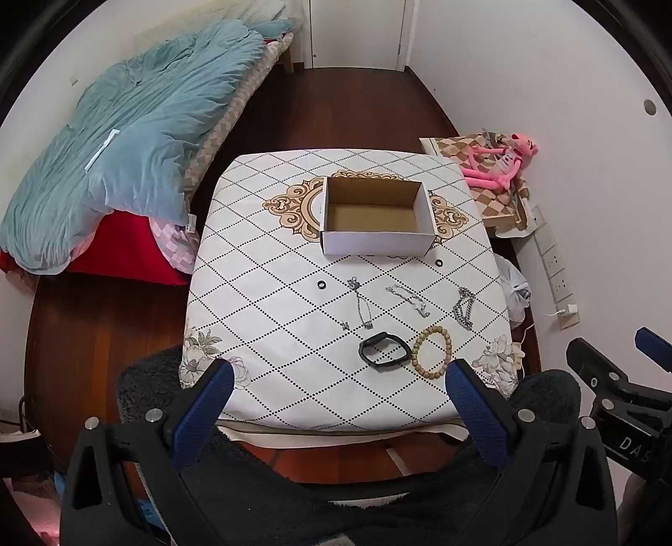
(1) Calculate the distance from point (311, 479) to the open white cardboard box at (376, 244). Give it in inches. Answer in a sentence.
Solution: The open white cardboard box at (376, 244) lies at a distance from point (311, 479) of about 28.4 inches.
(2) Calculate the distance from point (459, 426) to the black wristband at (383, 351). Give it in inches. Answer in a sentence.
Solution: The black wristband at (383, 351) lies at a distance from point (459, 426) of about 8.0 inches.
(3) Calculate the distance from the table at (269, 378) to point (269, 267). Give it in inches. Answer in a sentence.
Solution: Point (269, 267) lies at a distance from the table at (269, 378) of about 7.2 inches.
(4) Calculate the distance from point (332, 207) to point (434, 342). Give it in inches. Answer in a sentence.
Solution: Point (434, 342) lies at a distance from point (332, 207) of about 11.9 inches.
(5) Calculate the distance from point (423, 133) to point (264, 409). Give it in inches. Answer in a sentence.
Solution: Point (264, 409) lies at a distance from point (423, 133) of about 62.8 inches.
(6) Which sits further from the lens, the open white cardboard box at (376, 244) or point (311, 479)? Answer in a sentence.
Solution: Between point (311, 479) and the open white cardboard box at (376, 244), the one lying at greater depth is point (311, 479).
